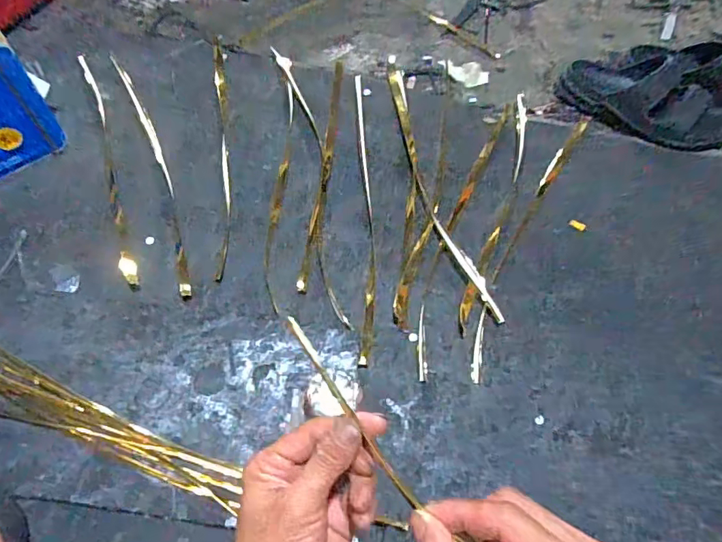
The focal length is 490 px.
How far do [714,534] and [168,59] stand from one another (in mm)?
1001

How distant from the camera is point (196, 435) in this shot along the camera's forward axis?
55.6 centimetres

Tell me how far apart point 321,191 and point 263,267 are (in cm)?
15.1

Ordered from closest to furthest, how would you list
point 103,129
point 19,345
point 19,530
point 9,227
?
point 19,530 → point 19,345 → point 9,227 → point 103,129

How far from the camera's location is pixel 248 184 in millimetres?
721

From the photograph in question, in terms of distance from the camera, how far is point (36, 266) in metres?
0.615

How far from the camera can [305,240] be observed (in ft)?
2.294

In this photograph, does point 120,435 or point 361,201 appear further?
point 361,201

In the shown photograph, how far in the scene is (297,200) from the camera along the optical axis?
0.724 meters

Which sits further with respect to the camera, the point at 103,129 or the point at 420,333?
the point at 103,129

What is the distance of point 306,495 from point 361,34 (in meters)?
0.855

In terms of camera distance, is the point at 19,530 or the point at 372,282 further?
the point at 372,282

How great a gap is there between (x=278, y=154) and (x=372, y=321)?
30.1cm

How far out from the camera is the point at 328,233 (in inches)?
27.82

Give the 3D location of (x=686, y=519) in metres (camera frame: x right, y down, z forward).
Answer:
(0.359, 0.274, 0.567)

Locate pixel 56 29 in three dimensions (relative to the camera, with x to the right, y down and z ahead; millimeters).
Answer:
(-543, -430, 828)

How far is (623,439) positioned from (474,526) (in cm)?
42.6

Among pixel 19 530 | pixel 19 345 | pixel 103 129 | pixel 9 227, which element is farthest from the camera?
pixel 103 129

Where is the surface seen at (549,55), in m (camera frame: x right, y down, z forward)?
(0.340, -0.391, 0.914)

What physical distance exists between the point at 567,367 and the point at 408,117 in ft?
1.426

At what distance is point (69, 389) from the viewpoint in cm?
55.4

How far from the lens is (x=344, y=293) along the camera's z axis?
66.6cm

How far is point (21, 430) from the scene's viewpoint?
1.701 feet
